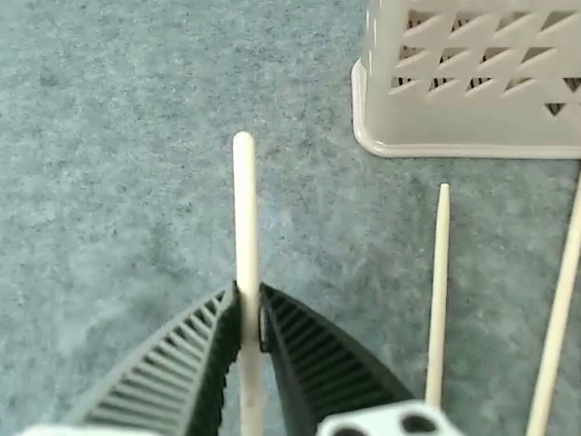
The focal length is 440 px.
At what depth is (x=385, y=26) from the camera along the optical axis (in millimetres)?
167

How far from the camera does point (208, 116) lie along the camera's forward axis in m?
0.245

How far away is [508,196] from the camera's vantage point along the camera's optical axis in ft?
0.703

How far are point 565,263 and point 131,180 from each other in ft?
0.687

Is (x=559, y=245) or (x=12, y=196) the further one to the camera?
(x=12, y=196)

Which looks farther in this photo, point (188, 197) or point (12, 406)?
point (188, 197)

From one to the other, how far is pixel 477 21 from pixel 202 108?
14.8 cm

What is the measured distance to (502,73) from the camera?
0.177 meters

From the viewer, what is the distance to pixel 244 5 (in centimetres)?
28.6

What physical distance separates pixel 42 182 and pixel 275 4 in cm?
17.7

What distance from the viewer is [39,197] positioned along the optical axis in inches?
8.87

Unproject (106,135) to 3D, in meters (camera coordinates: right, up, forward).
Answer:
(-0.101, 0.045, 0.242)

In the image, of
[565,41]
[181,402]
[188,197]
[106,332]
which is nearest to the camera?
[181,402]

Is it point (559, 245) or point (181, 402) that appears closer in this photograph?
point (181, 402)

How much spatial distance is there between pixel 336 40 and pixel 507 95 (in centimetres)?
11.6

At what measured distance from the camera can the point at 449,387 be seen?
0.175 metres

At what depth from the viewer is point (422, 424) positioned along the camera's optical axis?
0.075 m

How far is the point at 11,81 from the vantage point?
264 millimetres

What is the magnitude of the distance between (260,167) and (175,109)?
63mm

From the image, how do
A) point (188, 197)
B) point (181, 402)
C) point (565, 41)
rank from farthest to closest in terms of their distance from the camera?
1. point (188, 197)
2. point (565, 41)
3. point (181, 402)

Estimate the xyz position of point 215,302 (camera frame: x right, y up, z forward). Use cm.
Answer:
(-1.9, -2.2, 11.4)

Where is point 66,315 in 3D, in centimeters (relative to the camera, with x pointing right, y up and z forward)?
(-10.0, -4.3, 19.6)

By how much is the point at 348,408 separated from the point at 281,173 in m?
0.157
